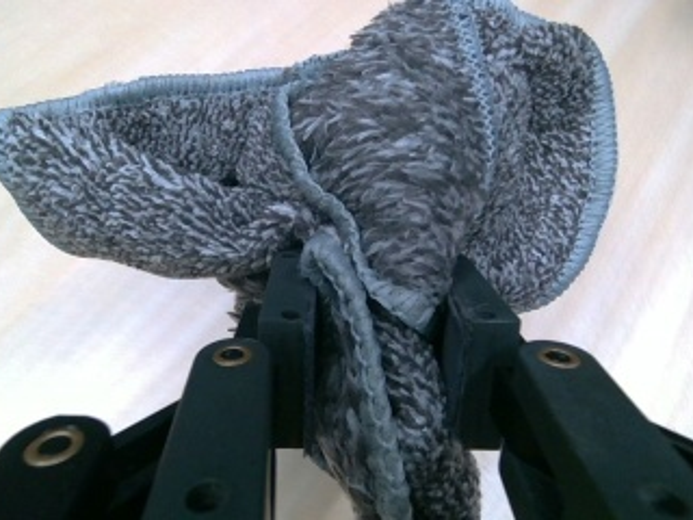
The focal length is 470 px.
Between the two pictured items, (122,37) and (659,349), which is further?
(122,37)

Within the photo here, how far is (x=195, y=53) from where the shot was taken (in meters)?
0.26

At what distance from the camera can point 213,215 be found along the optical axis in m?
0.10

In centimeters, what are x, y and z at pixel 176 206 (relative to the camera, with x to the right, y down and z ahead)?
(-3.5, -1.1, 9.4)

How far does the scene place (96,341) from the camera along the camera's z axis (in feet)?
0.59

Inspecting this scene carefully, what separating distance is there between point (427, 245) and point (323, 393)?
0.107ft

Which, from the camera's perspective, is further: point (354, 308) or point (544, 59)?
point (544, 59)

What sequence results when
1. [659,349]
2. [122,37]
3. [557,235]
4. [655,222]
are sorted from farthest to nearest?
[122,37]
[655,222]
[659,349]
[557,235]

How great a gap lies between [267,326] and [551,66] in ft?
0.27

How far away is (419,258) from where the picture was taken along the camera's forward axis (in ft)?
0.28

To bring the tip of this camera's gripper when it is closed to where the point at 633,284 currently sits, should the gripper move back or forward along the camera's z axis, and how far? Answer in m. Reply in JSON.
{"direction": "forward", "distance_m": 0.090}

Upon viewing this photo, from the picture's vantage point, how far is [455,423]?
81 millimetres

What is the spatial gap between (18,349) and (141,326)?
48 millimetres

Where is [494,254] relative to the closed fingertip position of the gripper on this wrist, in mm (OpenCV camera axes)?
(28, -8, -4)

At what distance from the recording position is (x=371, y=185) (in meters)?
0.09

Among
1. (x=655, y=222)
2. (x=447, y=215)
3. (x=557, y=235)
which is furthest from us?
(x=655, y=222)

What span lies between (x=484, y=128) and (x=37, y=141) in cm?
8.7

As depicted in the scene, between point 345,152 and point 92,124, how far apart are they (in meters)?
0.05

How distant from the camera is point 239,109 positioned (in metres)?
0.10

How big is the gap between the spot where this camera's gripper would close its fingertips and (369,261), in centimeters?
2.6

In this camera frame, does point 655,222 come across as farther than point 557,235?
Yes

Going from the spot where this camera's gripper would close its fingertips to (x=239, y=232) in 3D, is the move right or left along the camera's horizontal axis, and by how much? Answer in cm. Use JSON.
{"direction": "left", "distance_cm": 2.8}

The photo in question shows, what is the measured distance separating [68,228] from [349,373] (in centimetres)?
6.4

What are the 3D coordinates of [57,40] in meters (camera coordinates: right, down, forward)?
(-0.169, -0.128, 0.264)

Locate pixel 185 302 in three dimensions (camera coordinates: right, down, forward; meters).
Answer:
(-0.067, 0.017, 0.190)

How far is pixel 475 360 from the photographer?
0.08m

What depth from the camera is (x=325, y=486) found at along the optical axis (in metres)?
0.16
